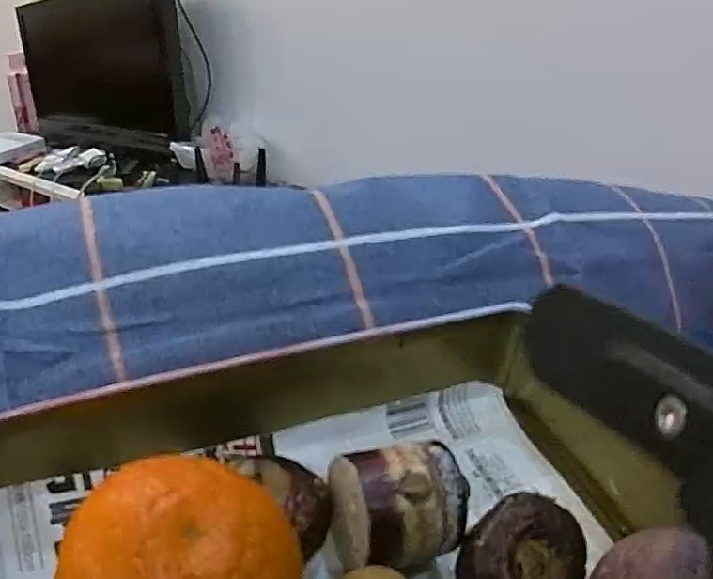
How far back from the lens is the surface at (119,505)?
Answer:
8.7 centimetres
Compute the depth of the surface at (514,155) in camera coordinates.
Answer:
106.4 centimetres
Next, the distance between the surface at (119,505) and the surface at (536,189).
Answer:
24.3 centimetres
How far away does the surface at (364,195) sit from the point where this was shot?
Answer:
23.7 centimetres
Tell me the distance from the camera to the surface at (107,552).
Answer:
8.1 centimetres
